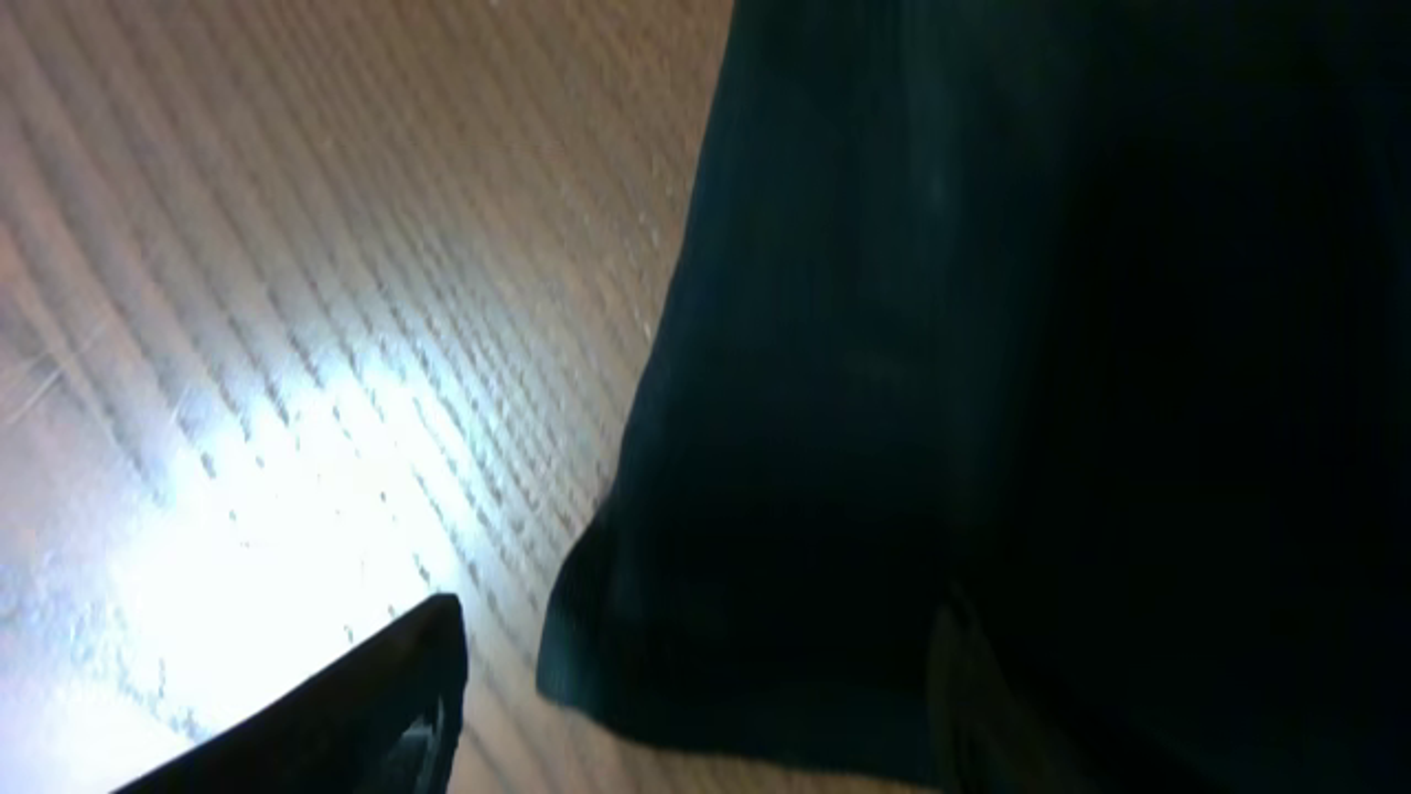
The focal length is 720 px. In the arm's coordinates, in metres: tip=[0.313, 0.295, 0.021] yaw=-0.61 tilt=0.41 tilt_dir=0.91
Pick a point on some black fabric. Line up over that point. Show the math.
Black fabric: pixel (1026, 376)
Where the gripper would land: (695, 594)
Gap right in the picture: about 0.056 m
Gap up in the picture: about 0.038 m
Picture right, in the arm's axes = (cos(yaw), sin(yaw)) = (cos(-0.61), sin(-0.61)) = (0.820, -0.573)
Picture up, in the arm's axes = (-sin(yaw), cos(yaw)) = (0.573, 0.820)
Move = gap right * picture right + gap up * picture up = 0.056 * (0.820, -0.573) + 0.038 * (0.573, 0.820) = (0.068, -0.001) m
Goal = tip + move = (0.313, 0.295) + (0.068, -0.001) = (0.381, 0.294) m
Distance to move = sqrt(0.068^2 + (-0.001)^2) = 0.068 m
Lined up before moving (within 0.02 m)? 0.068 >= 0.02, so no
